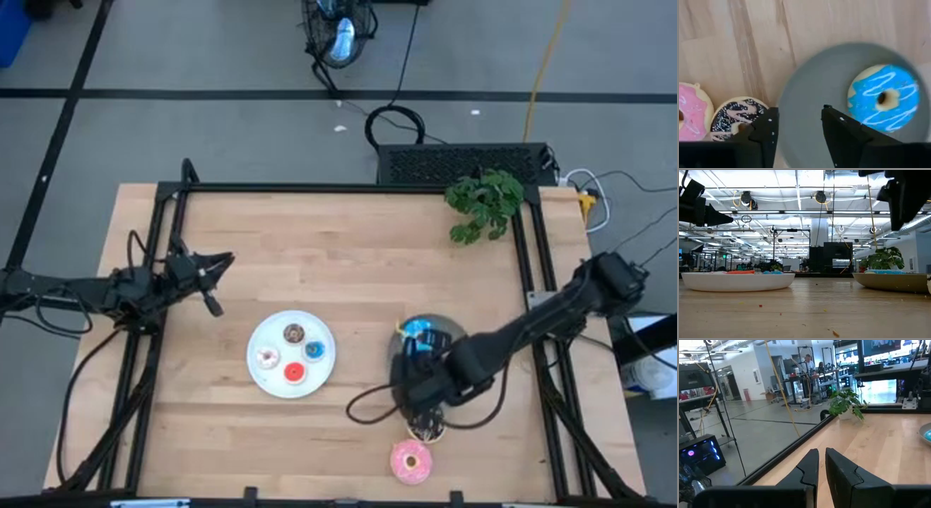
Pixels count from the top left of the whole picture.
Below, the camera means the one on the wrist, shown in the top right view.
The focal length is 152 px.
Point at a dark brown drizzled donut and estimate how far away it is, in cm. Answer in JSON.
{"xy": [736, 116], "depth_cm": 17.8}
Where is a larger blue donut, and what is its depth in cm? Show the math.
Position in the image: (882, 95)
Edges: (853, 81), (915, 112)
Size in the image = sqrt((915 - 853)^2 + (112 - 81)^2) = 69 px
True size: about 8.5 cm
Depth = focal length * true size / size in the image = 152 * 8.5 / 69 = 18.7 cm
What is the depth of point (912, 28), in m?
0.199
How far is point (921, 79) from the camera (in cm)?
20.4
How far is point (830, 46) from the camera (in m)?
0.199
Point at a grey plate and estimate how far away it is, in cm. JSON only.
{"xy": [822, 93], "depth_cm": 20.3}
